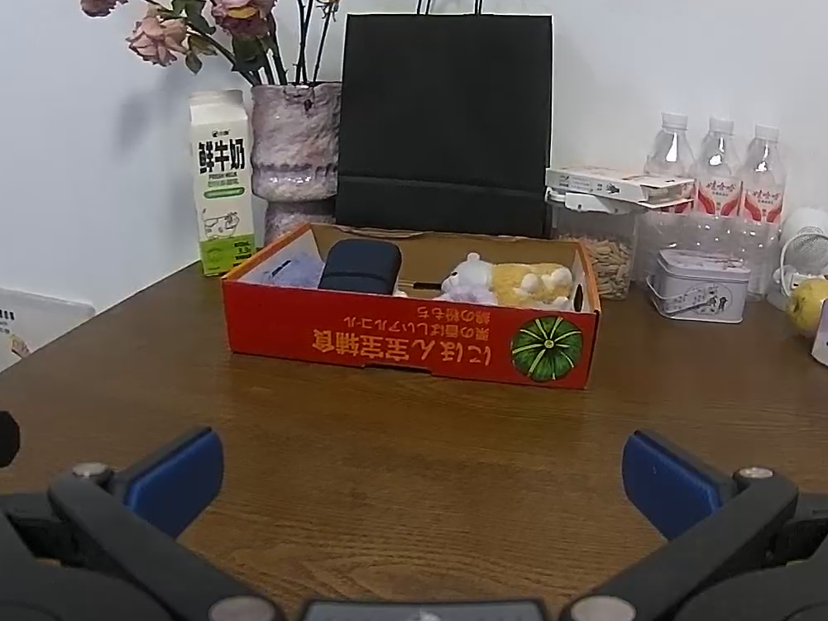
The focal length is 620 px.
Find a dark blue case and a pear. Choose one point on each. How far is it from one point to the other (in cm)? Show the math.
Dark blue case: pixel (360, 267), depth ~ 58.5 cm
Pear: pixel (809, 306), depth ~ 57.5 cm
Difference in the image plane ~ 48.1 cm
Depth difference = 58.5 - 57.5 = 1.0 cm
Straight-line distance = sqrt(difference in the image plane**2 + depth difference**2) = sqrt(48.1**2 + 1.0**2) = 48.1 cm
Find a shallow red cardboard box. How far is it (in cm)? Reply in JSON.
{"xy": [408, 346], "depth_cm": 51.4}
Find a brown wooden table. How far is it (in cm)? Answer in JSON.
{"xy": [424, 437], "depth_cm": 43.2}
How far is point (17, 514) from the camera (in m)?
0.071
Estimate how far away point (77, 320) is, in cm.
107.2
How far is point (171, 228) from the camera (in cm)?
95.9
